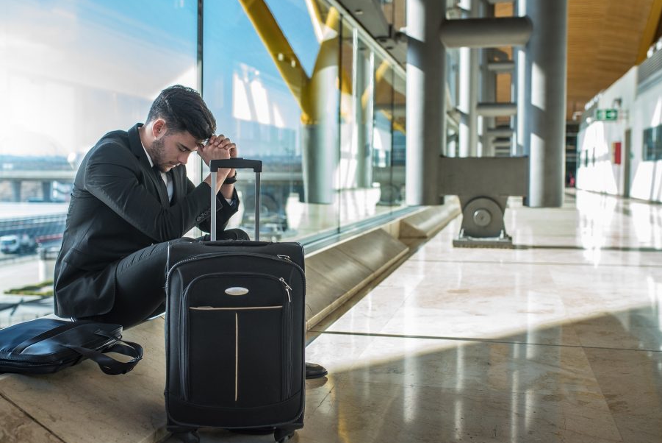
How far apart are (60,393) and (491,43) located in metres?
7.46

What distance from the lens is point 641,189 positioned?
95.8 feet

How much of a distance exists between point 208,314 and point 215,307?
1.3 inches

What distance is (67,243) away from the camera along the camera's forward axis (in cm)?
268

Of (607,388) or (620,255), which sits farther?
(620,255)

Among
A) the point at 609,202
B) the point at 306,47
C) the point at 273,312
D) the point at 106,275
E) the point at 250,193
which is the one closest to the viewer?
the point at 273,312

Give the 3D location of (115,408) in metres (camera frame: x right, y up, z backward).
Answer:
(-0.76, -0.66, -2.36)

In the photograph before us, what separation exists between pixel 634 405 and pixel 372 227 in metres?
7.11

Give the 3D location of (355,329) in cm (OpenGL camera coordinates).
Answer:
(16, -68, -425)

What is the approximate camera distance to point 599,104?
42.3m

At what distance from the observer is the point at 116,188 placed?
8.34 feet

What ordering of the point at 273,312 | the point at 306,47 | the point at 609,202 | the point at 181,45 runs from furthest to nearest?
the point at 609,202
the point at 306,47
the point at 181,45
the point at 273,312

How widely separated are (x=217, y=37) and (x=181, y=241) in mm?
2795

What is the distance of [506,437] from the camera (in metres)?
2.46

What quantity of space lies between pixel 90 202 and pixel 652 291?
484cm

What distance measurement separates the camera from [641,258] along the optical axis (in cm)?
800

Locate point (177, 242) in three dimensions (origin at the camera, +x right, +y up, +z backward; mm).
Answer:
(-535, -73, -2313)

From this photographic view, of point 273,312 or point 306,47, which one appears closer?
point 273,312

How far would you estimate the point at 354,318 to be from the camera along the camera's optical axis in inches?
182

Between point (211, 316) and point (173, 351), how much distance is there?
191mm

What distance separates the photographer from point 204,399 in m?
2.27

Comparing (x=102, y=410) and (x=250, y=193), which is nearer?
(x=102, y=410)

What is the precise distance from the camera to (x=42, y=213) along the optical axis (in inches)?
348
